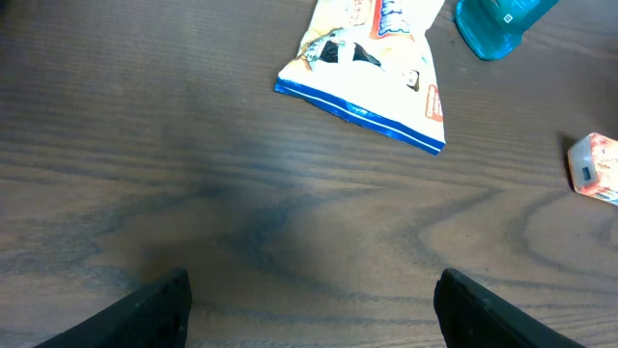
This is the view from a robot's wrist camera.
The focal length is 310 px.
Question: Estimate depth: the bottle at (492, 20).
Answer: about 0.303 m

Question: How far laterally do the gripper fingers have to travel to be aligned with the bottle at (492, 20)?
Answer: right: 0.177 m

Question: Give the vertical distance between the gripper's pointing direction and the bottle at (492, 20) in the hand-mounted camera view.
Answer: up: 0.073 m

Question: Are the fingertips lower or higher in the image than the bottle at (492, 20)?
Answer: lower

